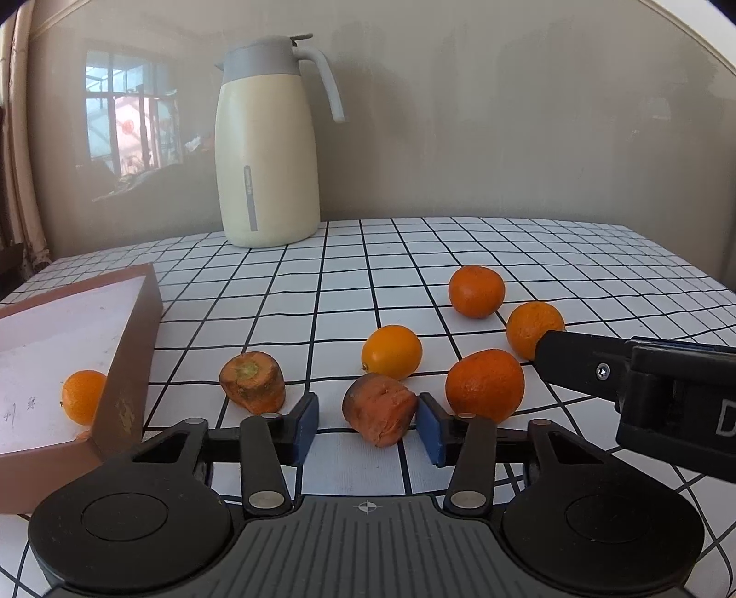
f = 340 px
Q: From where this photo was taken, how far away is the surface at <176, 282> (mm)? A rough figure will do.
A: 332
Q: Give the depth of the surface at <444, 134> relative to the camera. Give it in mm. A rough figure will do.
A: 471
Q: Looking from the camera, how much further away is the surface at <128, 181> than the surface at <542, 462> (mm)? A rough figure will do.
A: 393
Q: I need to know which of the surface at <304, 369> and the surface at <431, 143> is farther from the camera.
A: surface at <431, 143>
